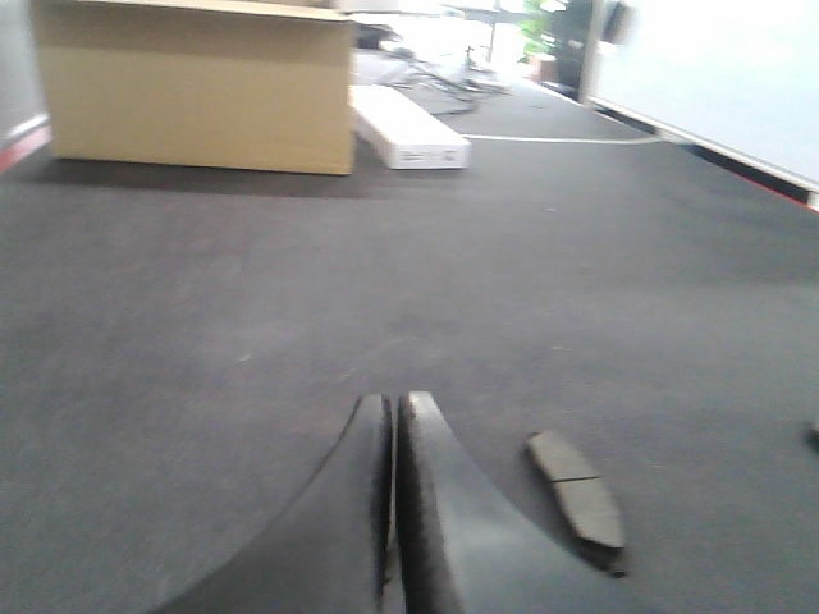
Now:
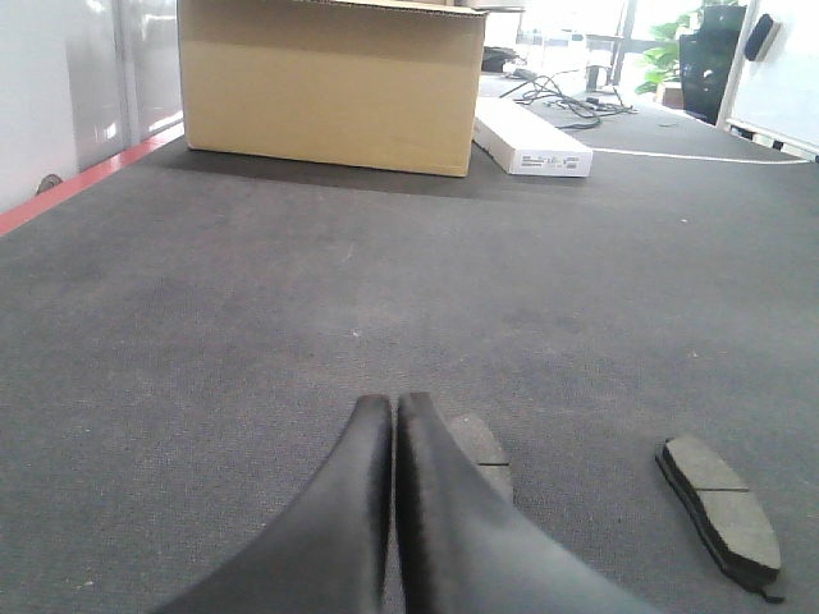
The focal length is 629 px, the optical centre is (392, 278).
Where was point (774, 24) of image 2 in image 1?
[629, 10]
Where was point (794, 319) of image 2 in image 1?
[642, 302]
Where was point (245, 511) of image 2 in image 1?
[141, 558]
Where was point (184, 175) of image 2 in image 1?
[53, 190]
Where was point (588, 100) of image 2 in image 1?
[465, 81]
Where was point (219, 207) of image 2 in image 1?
[94, 225]
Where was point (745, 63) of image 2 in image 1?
[604, 46]
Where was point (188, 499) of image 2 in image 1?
[82, 554]
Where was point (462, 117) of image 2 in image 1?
[339, 117]
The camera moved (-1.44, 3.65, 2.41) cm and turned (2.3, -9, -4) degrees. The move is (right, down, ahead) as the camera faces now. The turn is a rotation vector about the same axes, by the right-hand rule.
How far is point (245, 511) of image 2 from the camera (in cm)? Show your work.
In image 1: (141, 558)
Lens distortion: small
With the camera's turn undone = (141, 558) rotated by (-2.3, 9, 4) degrees = (227, 559)
Disparity in y = 559 − 511 = 48 px
Pixels from centre = 559 − 278 = 281 px
Depth = (focal length × move down − pixels from centre × move ahead) ÷ disparity = (629 × 3.65 − 281 × 2.41) ÷ 48 = (2295.85 − 677.21) ÷ 48 = 1618.64 ÷ 48 = 33.7 cm
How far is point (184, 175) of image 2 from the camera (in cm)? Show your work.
In image 1: (53, 190)
Lens distortion: small
With the camera's turn undone = (53, 190) rotated by (-2.3, 9, 4) degrees = (178, 202)
Disparity in y = 202 − 175 = 27 px
Pixels from centre = 202 − 278 = -76 px
Depth = (focal length × move down − pixels from centre × move ahead) ÷ disparity = (629 × 3.65 − (-76) × 2.41) ÷ 27 = (2295.85 − (-183.16)) ÷ 27 = 2479.01 ÷ 27 = 91.8 cm
